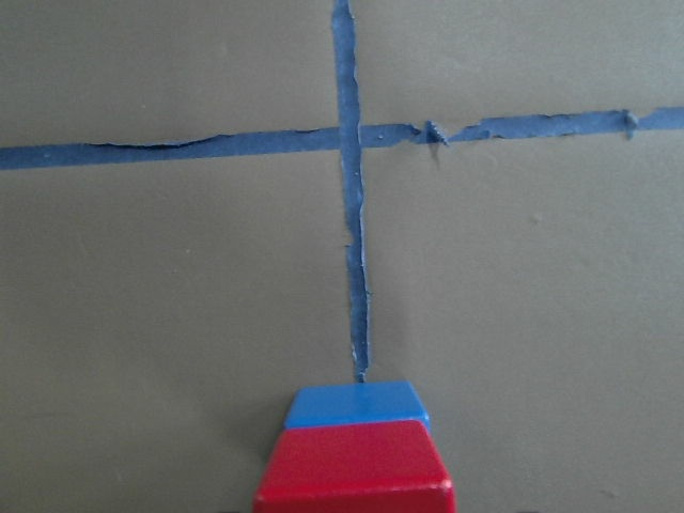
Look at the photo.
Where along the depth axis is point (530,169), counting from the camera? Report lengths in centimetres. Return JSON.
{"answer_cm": 22.2}
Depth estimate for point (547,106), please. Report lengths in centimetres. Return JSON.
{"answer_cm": 22.2}
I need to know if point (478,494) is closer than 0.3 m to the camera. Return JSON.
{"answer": true}
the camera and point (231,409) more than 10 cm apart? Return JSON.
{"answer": true}
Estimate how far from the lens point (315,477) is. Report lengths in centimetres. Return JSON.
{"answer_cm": 13.0}
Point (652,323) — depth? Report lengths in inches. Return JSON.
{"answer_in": 8.7}
